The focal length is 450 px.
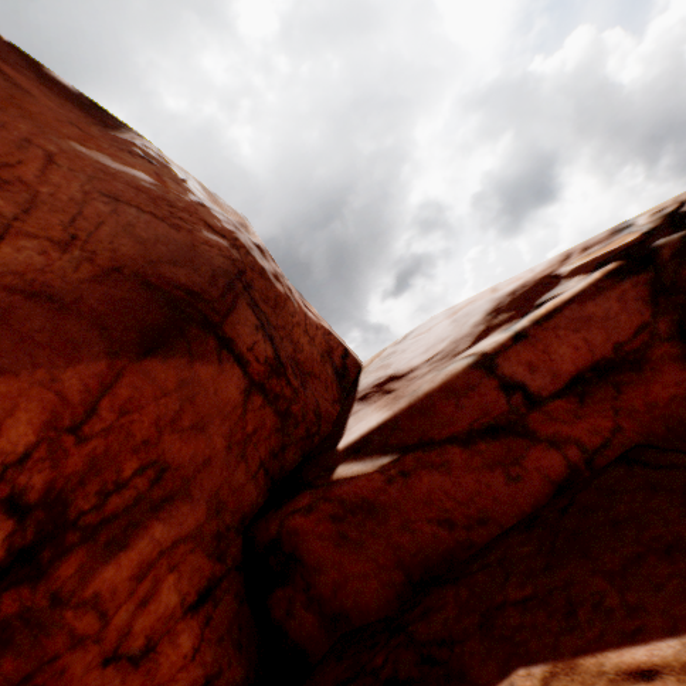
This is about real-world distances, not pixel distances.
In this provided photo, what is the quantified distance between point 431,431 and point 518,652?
9.65 feet

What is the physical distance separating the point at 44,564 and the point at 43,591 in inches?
9.4

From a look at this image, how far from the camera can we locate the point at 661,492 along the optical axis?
4.90 meters

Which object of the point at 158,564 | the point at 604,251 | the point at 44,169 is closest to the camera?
the point at 158,564

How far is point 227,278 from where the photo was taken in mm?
6802

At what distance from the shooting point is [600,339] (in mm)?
6584

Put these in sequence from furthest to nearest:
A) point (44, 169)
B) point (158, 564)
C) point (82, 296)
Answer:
point (44, 169) > point (82, 296) > point (158, 564)

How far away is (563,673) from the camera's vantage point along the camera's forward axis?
3745 millimetres

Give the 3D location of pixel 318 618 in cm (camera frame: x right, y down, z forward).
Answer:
(-31, 339, 562)

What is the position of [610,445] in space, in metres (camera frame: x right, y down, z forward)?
(3.36, 1.29, 5.77)

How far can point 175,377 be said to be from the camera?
18.2 feet

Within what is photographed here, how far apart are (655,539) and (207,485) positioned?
16.2 feet

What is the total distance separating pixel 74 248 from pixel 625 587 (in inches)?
274

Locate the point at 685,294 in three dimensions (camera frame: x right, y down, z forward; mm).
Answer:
(4896, -701, 6548)

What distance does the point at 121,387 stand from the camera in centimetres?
507

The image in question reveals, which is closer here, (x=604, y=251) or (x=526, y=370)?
(x=526, y=370)

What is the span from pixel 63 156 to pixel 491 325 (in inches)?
288

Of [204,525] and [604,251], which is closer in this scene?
[204,525]

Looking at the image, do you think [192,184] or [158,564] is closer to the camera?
[158,564]

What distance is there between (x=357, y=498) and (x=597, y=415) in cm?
334

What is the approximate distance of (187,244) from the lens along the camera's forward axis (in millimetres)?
6714

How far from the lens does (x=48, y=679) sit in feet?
14.5

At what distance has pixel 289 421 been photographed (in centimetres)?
737
